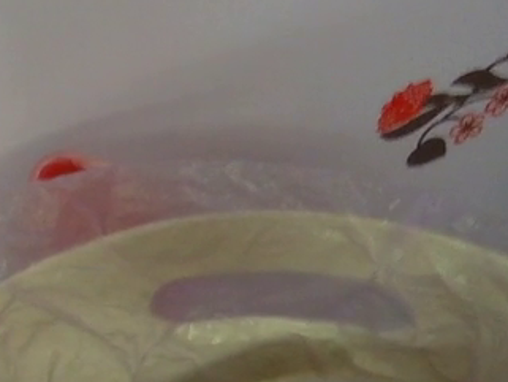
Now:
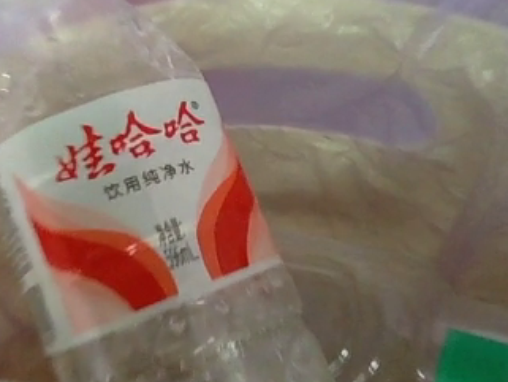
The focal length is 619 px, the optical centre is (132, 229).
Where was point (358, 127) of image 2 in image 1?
[344, 314]
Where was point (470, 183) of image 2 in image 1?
[459, 364]
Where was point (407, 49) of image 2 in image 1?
[382, 257]
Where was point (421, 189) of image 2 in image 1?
[413, 366]
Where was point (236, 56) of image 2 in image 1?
[220, 264]
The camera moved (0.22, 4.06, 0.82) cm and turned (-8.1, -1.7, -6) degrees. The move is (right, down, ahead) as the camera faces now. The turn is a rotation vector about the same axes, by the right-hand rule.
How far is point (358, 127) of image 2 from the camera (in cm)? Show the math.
Same point in image 1: (344, 314)
Lens distortion: small
With the camera's turn undone = (344, 314) rotated by (8.1, 1.7, 6) degrees = (357, 249)
Disparity in y = 249 − 127 = 122 px
Pixels from centre = 249 − 229 = 20 px
Depth = (focal length × move down − pixels from centre × move ahead) / disparity = (619 × 4.06 − 20 × 0.82) / 122 = (2513.14 − 16.4) / 122 = 2496.74 / 122 = 20.5 cm
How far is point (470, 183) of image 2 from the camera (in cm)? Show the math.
Same point in image 1: (459, 364)
Lens distortion: small
With the camera's turn undone = (459, 364) rotated by (8.1, 1.7, 6) degrees = (463, 310)
Disparity in y = 310 − 183 = 127 px
Pixels from centre = 310 − 229 = 81 px
Depth = (focal length × move down − pixels from centre × move ahead) / disparity = (619 × 4.06 − 81 × 0.82) / 127 = (2513.14 − 66.42) / 127 = 2446.72 / 127 = 19.3 cm
